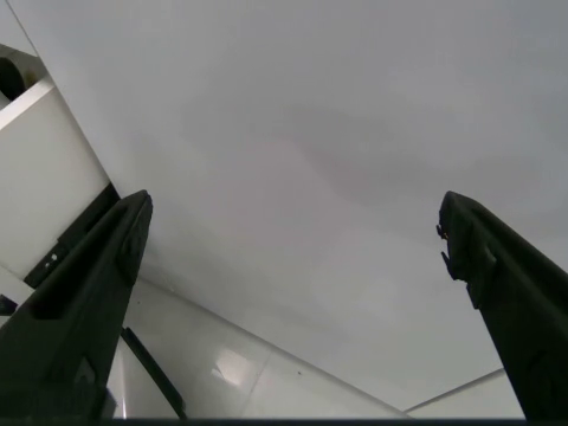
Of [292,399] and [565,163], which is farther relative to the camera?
[292,399]

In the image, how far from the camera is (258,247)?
33.6cm

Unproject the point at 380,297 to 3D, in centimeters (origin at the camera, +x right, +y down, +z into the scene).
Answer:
(7.4, 6.5, 30.1)

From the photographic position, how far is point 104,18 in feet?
0.685

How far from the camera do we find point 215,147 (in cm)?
25.4

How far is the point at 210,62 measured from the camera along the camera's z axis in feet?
0.649

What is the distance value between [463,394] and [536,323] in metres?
0.335

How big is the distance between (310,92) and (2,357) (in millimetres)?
157

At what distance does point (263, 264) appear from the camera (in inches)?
13.99

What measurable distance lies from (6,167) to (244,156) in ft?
0.674

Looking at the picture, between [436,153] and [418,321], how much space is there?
0.550 ft

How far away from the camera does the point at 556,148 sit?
0.500ft

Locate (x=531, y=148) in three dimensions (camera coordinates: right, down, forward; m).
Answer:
(0.099, -0.026, 0.157)

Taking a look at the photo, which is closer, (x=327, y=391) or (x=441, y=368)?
(x=441, y=368)

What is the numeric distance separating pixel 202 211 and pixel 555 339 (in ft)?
0.959

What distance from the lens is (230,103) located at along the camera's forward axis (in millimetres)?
215

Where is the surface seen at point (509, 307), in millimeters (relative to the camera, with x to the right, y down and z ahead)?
(50, 21, 87)

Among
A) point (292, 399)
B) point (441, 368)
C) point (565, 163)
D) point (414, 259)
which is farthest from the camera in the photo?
point (292, 399)

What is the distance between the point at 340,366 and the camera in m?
0.470

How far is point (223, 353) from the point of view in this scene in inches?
21.51

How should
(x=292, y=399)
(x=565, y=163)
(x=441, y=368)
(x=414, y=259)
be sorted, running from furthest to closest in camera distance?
(x=292, y=399) → (x=441, y=368) → (x=414, y=259) → (x=565, y=163)

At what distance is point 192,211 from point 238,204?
0.071m
